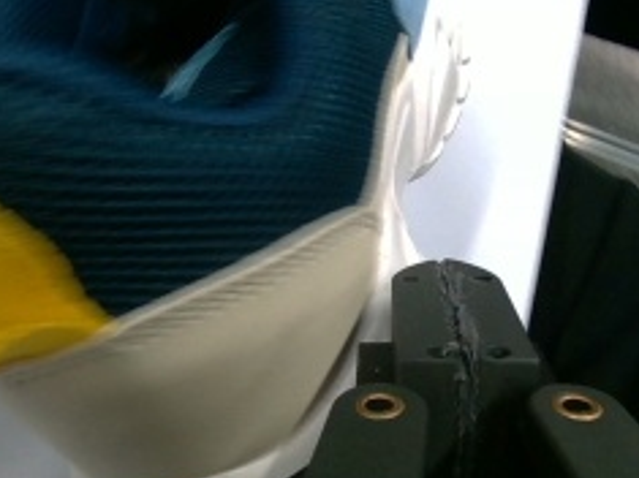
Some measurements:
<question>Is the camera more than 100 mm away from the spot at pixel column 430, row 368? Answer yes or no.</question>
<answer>No.</answer>
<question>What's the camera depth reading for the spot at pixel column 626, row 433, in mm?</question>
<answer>62</answer>
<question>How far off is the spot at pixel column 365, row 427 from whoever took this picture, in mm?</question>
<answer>66</answer>
